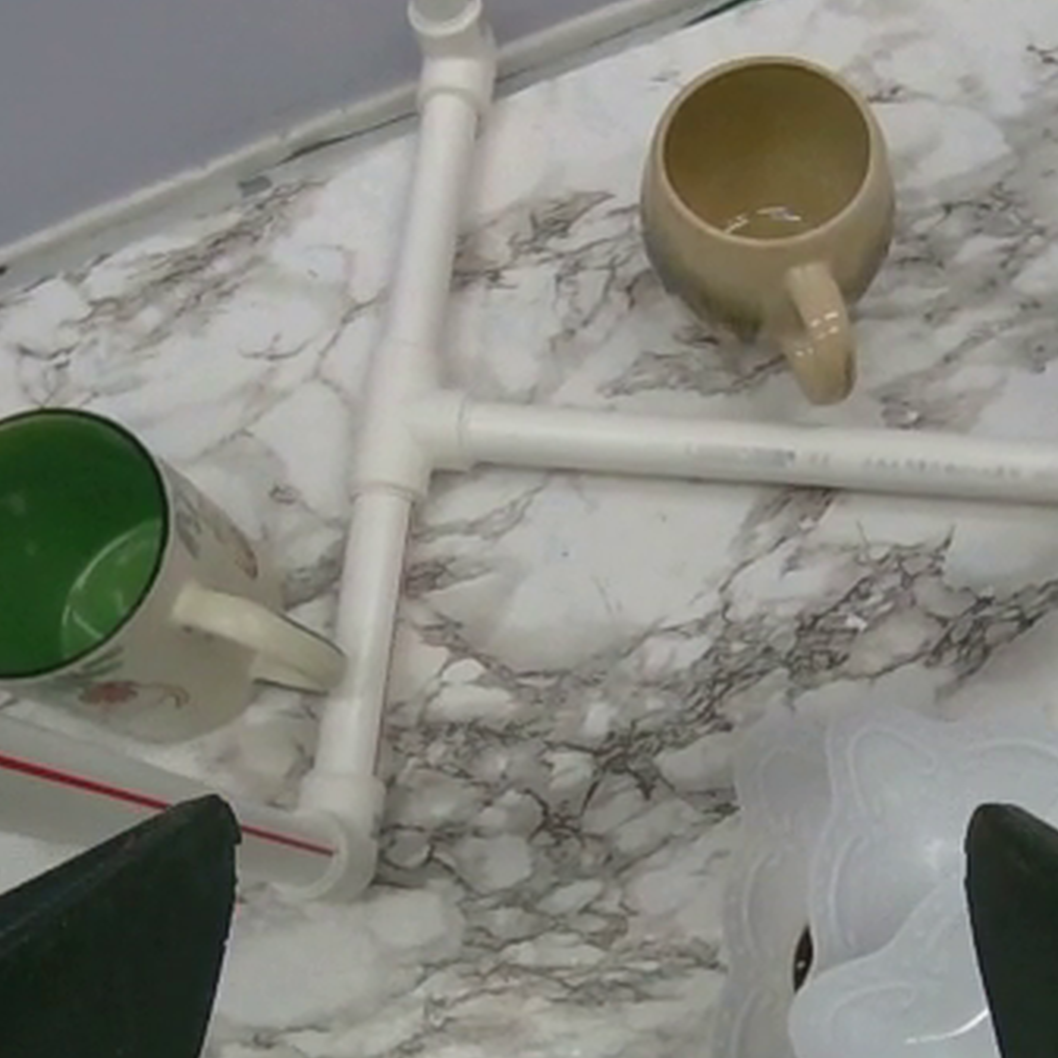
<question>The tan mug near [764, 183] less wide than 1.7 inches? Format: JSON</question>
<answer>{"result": false}</answer>
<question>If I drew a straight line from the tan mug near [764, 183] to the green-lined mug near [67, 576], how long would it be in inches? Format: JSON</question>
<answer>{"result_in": 12.8}</answer>
